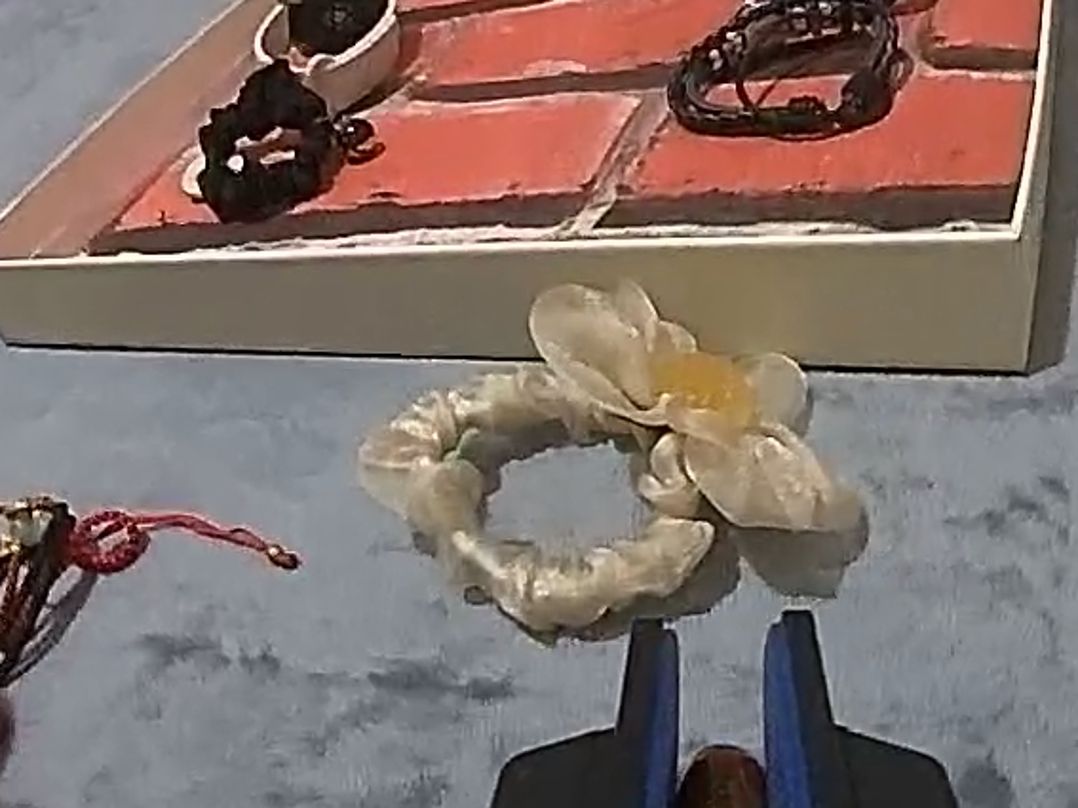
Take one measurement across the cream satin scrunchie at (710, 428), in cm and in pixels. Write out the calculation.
True size ≈ 8.5 cm
Edge pixels: (402, 517), (802, 375)
Size in pixels = √((802 - 402)² + (517 - 375)²) = 424 px
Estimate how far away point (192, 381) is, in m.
0.305
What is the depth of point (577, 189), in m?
0.332
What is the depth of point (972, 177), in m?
0.293
